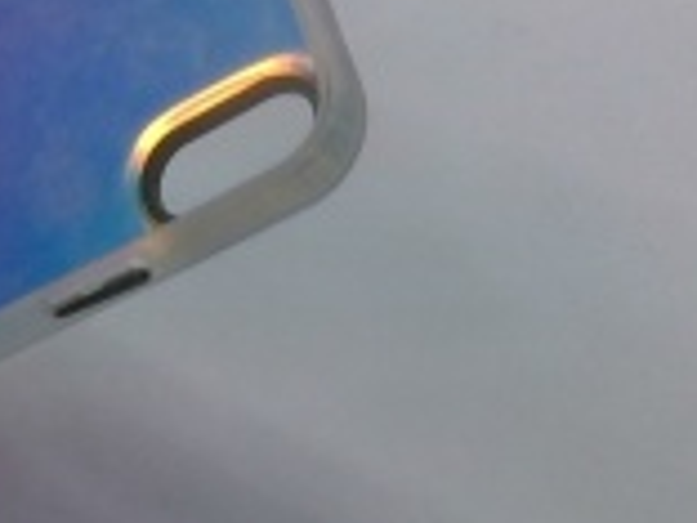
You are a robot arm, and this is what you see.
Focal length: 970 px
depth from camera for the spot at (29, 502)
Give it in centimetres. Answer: 20.3 cm
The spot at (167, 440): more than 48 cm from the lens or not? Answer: no
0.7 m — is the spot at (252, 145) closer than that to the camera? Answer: yes
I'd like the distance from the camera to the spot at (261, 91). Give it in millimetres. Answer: 136 mm
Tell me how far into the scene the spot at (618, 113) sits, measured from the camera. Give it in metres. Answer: 0.294 m
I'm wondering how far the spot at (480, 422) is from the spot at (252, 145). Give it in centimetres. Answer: 11.2 cm
